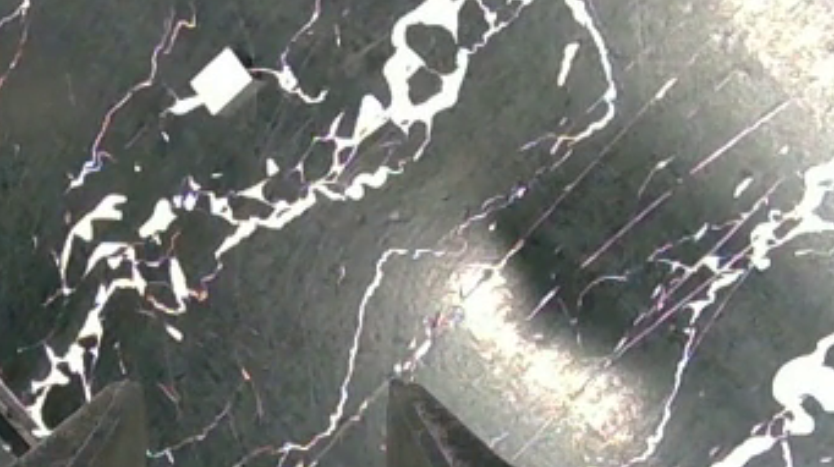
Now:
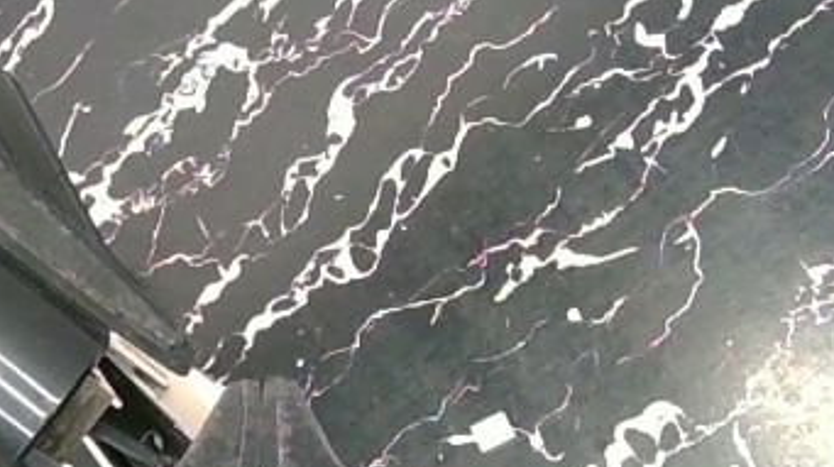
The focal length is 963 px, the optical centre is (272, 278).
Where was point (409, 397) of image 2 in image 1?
[108, 60]
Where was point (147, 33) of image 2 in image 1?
out of view
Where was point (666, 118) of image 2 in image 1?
out of view
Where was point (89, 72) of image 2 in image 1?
out of view
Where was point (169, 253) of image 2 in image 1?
out of view
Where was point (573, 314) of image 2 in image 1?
out of view
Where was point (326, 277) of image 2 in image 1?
out of view
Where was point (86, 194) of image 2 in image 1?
out of view
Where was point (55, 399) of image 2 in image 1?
moved
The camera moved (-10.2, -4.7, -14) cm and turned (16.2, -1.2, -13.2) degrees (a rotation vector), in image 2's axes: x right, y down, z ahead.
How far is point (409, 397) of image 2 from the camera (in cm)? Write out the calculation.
In image 1: (108, 60)
Lens distortion: small
Corrected for the turn = (108, 60) rotated by (-16.2, 1.2, 13.2) degrees = (154, 306)
Shift in x = 154 - 409 = -255 px
Pixels from centre = 154 - 272 = -118 px
Depth = (focal length * move right - pixels from centre * move ahead) / shift = (963 * (-10.2) - (-118) * (-14)) / (-255) = (-9822.6 - 1652) / (-255) = -11474.6 / (-255) = 45.0 cm
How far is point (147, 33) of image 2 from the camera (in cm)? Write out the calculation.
In image 1: out of view, so can't triangulate
Depth ≈ 56.8 cm
